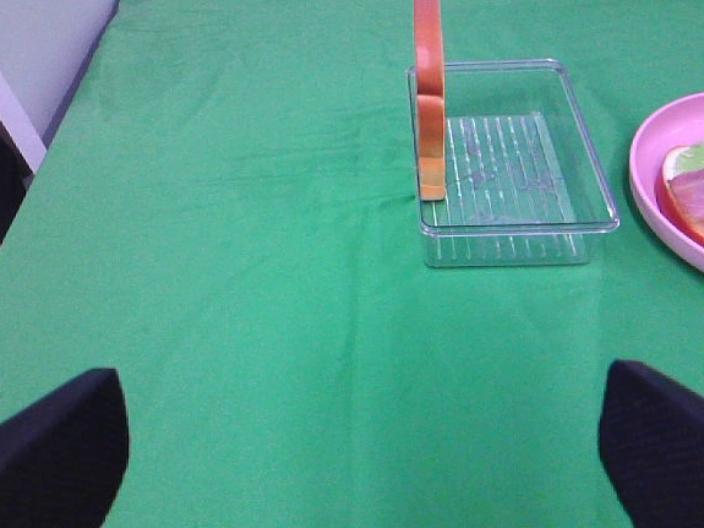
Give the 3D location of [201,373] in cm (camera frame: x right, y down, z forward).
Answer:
(-9.9, 7.2, 40.5)

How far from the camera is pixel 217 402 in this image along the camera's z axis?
0.391m

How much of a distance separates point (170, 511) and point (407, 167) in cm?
31.4

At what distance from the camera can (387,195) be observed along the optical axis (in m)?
0.495

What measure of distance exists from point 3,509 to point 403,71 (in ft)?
1.877

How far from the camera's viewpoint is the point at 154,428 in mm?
384

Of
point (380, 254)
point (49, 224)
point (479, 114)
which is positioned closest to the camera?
point (380, 254)

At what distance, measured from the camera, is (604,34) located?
62.0cm

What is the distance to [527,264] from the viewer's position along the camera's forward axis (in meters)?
0.443

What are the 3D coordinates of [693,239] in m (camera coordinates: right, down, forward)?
(0.245, -0.018, 0.434)

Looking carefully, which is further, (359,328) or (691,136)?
(691,136)

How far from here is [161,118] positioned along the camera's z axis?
1.880 feet

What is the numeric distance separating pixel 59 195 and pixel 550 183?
1.344 feet

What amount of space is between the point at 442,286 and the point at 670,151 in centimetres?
21.7

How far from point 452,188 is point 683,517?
1.360 ft

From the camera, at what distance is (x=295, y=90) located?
0.590 m

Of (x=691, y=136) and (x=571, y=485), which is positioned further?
(x=691, y=136)

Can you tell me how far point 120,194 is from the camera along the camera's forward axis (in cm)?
51.3

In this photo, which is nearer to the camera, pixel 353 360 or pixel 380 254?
pixel 353 360

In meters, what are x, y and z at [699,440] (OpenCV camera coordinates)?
(0.052, 0.026, 0.090)

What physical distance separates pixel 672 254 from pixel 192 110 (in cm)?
43.2

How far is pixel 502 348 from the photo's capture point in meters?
0.403

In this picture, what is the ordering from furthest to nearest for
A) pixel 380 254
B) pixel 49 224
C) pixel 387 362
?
1. pixel 49 224
2. pixel 380 254
3. pixel 387 362
